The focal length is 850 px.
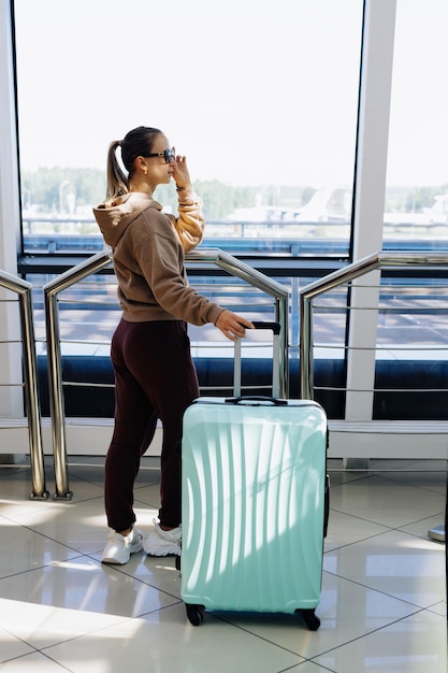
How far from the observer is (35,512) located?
333 centimetres

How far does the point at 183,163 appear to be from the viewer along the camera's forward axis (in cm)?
280

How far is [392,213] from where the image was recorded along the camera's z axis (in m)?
4.02

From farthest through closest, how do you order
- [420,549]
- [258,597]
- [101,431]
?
[101,431], [420,549], [258,597]

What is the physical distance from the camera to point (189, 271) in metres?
3.89

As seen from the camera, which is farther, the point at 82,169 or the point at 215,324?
the point at 82,169

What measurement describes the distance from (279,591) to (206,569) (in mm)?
211

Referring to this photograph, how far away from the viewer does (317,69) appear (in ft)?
12.8

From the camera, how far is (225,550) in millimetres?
2350

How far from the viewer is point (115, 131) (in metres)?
3.94

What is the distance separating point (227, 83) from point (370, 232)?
37.7 inches

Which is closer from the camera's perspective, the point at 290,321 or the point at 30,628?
the point at 30,628

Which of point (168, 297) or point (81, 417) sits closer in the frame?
point (168, 297)

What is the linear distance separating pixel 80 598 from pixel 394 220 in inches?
92.5

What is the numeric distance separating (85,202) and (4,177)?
0.40m

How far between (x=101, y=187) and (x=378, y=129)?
4.27 ft

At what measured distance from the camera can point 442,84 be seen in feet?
12.9

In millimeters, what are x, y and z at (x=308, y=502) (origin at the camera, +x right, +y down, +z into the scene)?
(233, 455, 2330)

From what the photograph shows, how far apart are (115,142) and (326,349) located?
190cm

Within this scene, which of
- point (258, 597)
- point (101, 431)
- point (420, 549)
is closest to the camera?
point (258, 597)

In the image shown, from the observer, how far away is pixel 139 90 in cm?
391

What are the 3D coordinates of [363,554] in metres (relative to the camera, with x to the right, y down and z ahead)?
(0.48, 0.75, 2.94)

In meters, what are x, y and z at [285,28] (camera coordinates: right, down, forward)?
(0.28, -1.40, 3.88)
